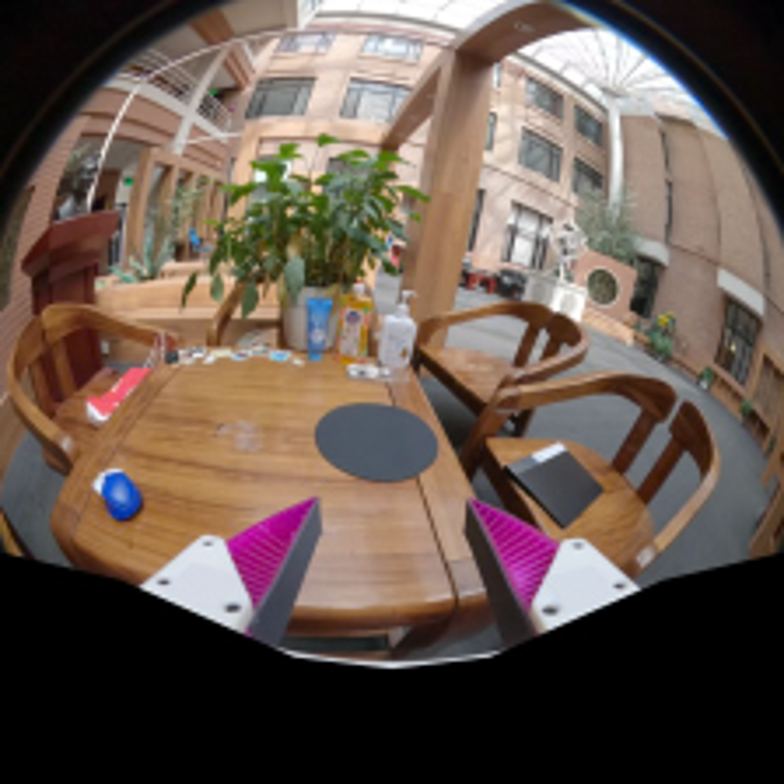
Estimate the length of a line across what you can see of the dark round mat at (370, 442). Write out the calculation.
Actual size ≈ 20.5 cm
Endpoints: (316, 442), (435, 442)
Size in the image = 435 − 316 = 119 px
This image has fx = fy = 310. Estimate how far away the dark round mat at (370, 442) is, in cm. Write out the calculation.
Depth = focal length × actual size ÷ size in the image = 310 × 20.5 ÷ 119 = 53.4 cm
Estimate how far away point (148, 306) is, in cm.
177.0
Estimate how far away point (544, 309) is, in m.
1.37
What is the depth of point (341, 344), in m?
0.75
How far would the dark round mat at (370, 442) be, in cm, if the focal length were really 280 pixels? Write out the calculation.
Depth = focal length × actual size ÷ size in the image = 280 × 20.5 ÷ 119 = 48.2 cm
